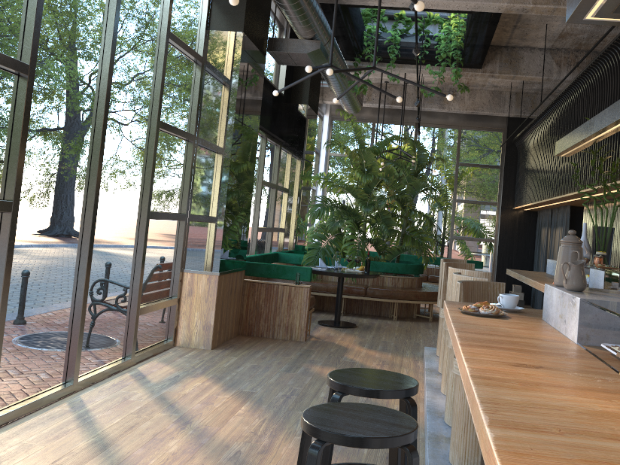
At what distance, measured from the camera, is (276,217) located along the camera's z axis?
10914mm

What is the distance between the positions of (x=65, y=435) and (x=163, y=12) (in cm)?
362

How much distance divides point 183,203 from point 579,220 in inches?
280

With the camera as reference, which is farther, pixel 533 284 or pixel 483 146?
pixel 483 146

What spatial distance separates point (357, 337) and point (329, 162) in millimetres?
7285

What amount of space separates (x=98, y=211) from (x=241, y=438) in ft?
6.83

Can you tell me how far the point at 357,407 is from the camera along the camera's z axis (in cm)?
254

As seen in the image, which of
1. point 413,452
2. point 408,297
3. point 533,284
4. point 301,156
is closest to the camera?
point 413,452

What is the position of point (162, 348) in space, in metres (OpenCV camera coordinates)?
(-1.41, 1.12, 6.68)

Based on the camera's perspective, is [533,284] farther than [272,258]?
No

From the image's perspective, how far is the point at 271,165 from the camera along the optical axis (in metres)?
10.6

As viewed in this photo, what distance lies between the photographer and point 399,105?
13.9m

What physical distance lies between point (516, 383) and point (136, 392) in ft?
13.6

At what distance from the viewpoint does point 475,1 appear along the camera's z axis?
7.19 m

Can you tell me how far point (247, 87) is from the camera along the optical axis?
7.27 metres

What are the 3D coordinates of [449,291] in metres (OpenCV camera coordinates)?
(1.08, 0.46, 5.13)

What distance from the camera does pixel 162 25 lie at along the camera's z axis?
594cm

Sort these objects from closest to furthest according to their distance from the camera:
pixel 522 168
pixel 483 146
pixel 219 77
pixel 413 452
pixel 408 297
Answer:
pixel 413 452, pixel 219 77, pixel 408 297, pixel 522 168, pixel 483 146

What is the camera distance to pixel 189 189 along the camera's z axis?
22.8ft

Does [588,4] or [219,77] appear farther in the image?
[219,77]

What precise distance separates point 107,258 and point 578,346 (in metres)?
4.15

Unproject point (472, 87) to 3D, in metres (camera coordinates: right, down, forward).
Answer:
(3.37, -3.00, 13.51)

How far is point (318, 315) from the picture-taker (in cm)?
1004
